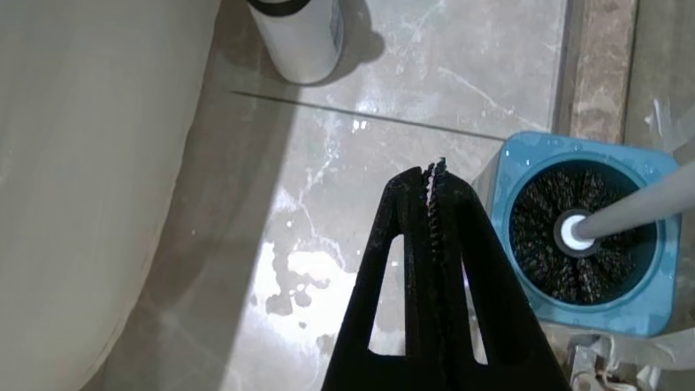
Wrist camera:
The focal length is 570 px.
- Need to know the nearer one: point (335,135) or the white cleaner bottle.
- the white cleaner bottle
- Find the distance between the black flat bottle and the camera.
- I don't see the black flat bottle anywhere in the frame.
